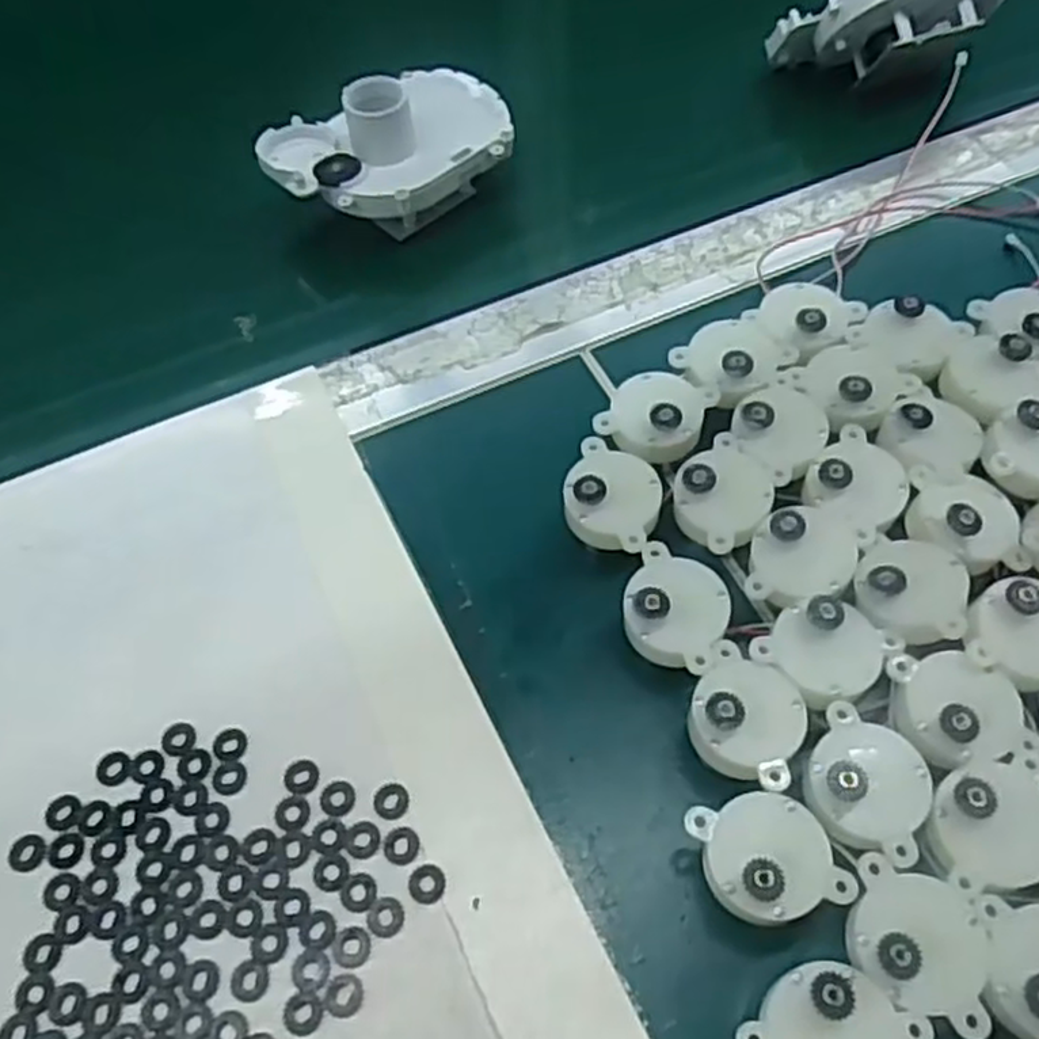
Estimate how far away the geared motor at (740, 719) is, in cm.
27.3
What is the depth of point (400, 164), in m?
0.377
